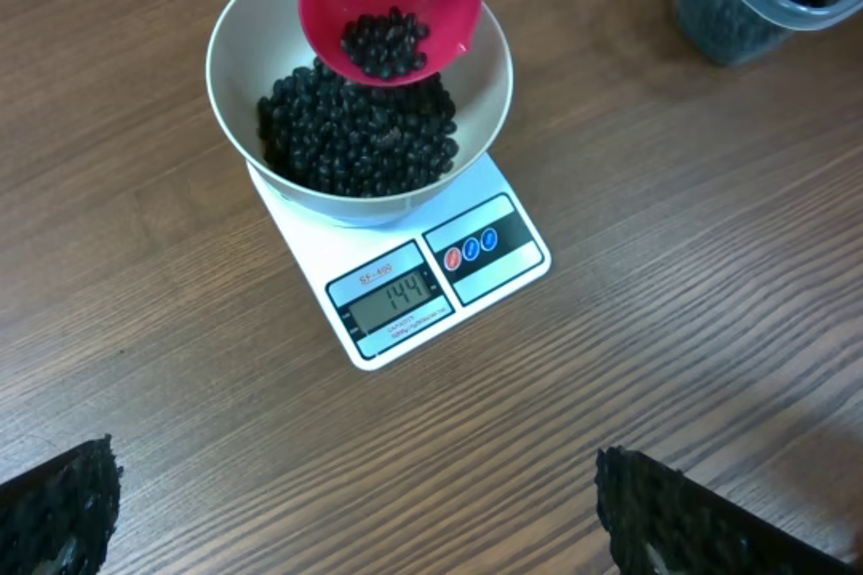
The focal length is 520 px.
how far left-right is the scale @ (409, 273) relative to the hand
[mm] right by 25
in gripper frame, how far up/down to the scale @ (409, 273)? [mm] down by 67
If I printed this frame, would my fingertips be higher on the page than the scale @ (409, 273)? no
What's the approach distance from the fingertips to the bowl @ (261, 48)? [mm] 279
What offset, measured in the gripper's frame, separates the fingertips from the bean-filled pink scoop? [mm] right by 17; up by 71; forward by 239
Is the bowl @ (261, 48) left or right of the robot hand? left
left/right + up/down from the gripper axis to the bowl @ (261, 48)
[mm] left by 68; up by 65
